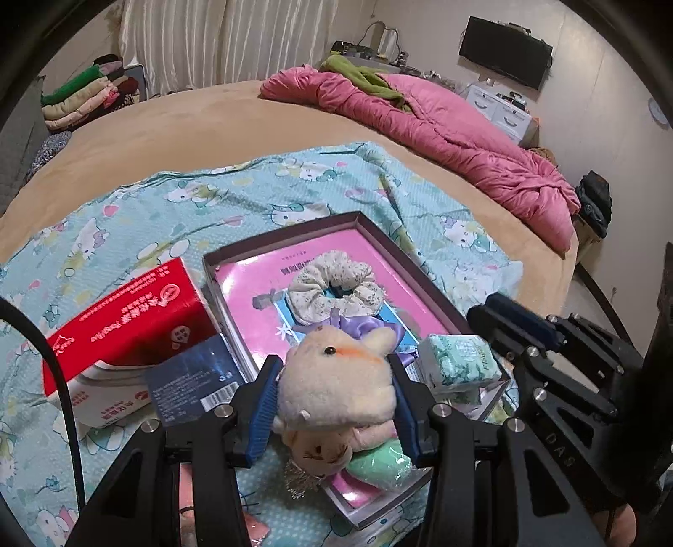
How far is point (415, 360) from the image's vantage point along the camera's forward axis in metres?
0.226

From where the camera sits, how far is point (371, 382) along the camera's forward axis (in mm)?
92

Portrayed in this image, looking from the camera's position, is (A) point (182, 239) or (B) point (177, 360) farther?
(A) point (182, 239)

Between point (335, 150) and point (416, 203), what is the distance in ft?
0.821

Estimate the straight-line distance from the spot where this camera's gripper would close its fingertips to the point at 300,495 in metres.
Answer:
0.101

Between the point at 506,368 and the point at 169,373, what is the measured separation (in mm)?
358

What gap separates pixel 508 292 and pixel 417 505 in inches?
12.13

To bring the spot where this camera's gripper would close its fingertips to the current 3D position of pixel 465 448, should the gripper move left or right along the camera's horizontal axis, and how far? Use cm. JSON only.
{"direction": "right", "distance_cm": 3.7}

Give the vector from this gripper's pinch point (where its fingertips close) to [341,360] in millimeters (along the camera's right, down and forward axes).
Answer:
(3, -9, -33)

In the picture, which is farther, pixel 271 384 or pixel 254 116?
pixel 254 116

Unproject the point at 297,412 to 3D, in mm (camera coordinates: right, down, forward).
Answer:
(-14, 45, 90)

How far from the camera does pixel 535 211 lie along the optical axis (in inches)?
19.62

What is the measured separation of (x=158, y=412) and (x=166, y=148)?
2.072ft

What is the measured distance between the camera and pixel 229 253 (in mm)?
275

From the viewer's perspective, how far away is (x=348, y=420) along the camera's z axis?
3.33 inches

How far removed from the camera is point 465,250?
0.397 meters

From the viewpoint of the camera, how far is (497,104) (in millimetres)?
1210

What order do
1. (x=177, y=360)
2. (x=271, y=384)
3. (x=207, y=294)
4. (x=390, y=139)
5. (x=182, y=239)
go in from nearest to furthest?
(x=271, y=384)
(x=177, y=360)
(x=207, y=294)
(x=182, y=239)
(x=390, y=139)

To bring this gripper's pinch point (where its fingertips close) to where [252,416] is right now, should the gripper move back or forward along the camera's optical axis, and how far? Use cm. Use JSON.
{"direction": "back", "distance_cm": 5.5}

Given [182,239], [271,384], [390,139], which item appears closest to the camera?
[271,384]

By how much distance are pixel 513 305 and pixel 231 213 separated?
373mm

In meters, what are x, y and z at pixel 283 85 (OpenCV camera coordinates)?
(-0.196, -0.814, 0.751)

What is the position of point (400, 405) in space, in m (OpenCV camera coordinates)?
(0.024, 0.040, 0.085)

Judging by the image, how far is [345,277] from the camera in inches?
11.06

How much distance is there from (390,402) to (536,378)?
7.3 cm

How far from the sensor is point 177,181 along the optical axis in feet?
1.249

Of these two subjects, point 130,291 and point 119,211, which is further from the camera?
point 119,211
